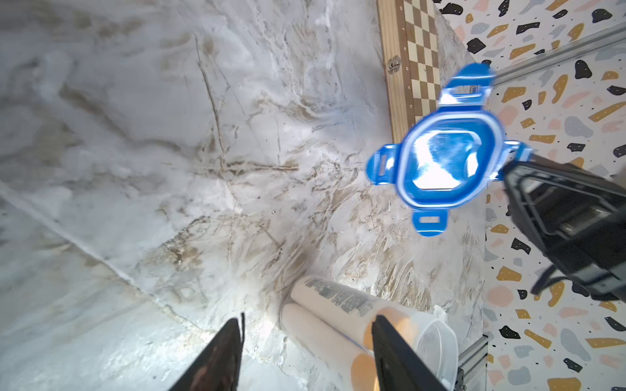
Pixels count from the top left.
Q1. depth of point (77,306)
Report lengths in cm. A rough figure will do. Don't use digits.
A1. Fourteen centimetres

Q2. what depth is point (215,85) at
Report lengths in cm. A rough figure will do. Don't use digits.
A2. Nineteen centimetres

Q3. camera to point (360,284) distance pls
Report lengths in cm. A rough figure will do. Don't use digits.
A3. Thirty-one centimetres

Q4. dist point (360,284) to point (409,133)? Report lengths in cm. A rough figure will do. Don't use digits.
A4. Twenty-one centimetres

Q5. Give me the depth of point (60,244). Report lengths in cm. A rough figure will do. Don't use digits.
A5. Fourteen centimetres

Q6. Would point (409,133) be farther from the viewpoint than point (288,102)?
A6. No

